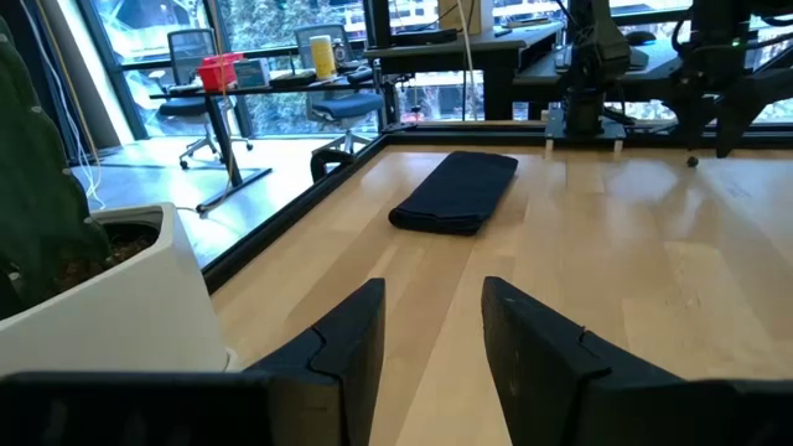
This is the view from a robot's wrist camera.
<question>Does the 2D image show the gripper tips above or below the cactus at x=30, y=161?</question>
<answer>below</answer>
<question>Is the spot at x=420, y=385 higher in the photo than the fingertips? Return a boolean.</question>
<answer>false</answer>
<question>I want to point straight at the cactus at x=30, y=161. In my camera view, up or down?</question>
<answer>up</answer>
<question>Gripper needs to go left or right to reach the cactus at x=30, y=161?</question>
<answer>left</answer>
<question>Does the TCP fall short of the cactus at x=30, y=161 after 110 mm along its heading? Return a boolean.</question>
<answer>false</answer>
